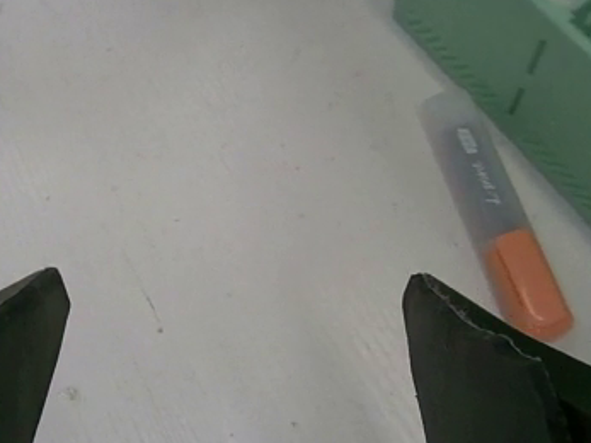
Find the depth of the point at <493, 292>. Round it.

About 12 inches

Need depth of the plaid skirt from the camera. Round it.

I can't answer that: there isn't a plaid skirt in the photo.

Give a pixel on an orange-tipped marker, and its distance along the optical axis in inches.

<496, 215>, 12 inches

